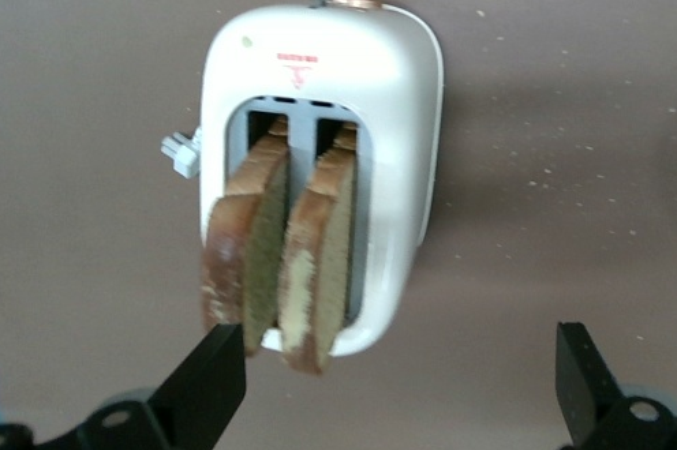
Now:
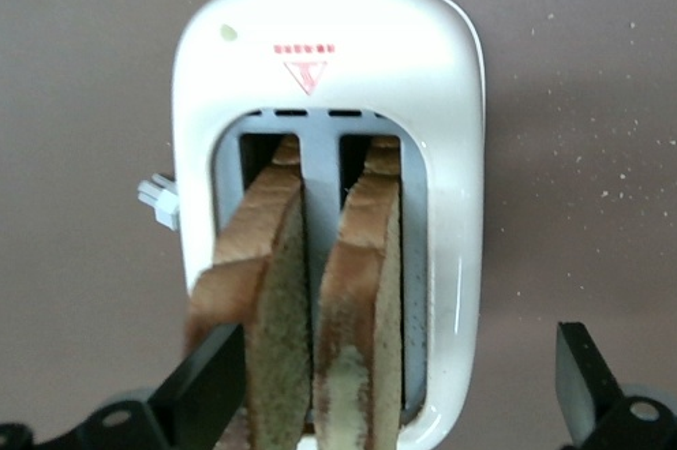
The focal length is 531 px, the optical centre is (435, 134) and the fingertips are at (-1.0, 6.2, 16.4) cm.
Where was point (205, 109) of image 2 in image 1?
[225, 92]
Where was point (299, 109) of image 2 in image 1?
[290, 98]
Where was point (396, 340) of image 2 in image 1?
[342, 263]
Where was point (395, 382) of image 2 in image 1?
[338, 291]
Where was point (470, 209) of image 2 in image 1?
[404, 179]
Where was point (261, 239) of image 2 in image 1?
[257, 182]
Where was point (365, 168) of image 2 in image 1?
[334, 143]
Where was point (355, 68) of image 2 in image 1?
[331, 75]
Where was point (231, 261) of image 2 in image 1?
[236, 194]
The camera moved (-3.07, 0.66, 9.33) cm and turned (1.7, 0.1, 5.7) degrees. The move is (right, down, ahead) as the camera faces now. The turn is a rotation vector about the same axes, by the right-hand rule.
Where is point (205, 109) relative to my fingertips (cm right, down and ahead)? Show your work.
Match in image 1: (225, 92)
Lens distortion: small
With the camera's turn undone = (225, 92) rotated by (-1.7, -0.1, -5.7) degrees = (222, 129)
Parallax in y = 129 − 109 = 20 px
Pixels from centre = 129 − 134 = -5 px
Depth = (focal length × move down − pixels from centre × move ahead) ÷ parallax = (531 × 0.66 − (-5) × 9.33) ÷ 20 = (350.46 − (-46.65)) ÷ 20 = 397.11 ÷ 20 = 19.9 cm
Right of the camera = (x − centre x) × depth ÷ focal length = (205 − 435) × 19.9 ÷ 531 = -8.6 cm
Down from the camera = (y − centre y) × depth ÷ focal length = (109 − 134) × 19.9 ÷ 531 = -0.9 cm
Offset = (right, down, depth) − fingertips = (-8.6, -0.9, 19.9) − (-1.0, 6.2, 16.4) = (-7.6, -7.1, 3.5) cm
Between the fingers? no
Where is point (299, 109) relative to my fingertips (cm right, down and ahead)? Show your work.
Match in image 1: (290, 98)
Lens distortion: small
With the camera's turn undone = (290, 98) rotated by (-1.7, -0.1, -5.7) degrees = (287, 128)
Parallax in y = 128 − 109 = 19 px
Pixels from centre = 128 − 134 = -6 px
Depth = (focal length × move down − pixels from centre × move ahead) ÷ parallax = (531 × 0.66 − (-6) × 9.33) ÷ 19 = (350.46 − (-55.98)) ÷ 19 = 406.44 ÷ 19 = 21.4 cm
Right of the camera = (x − centre x) × depth ÷ focal length = (299 − 435) × 21.4 ÷ 531 = -5.5 cm
Down from the camera = (y − centre y) × depth ÷ focal length = (109 − 134) × 21.4 ÷ 531 = -1.0 cm
Offset = (right, down, depth) − fingertips = (-5.5, -1.0, 21.4) − (-1.0, 6.2, 16.4) = (-4.5, -7.2, 5.0) cm
Between the fingers? no
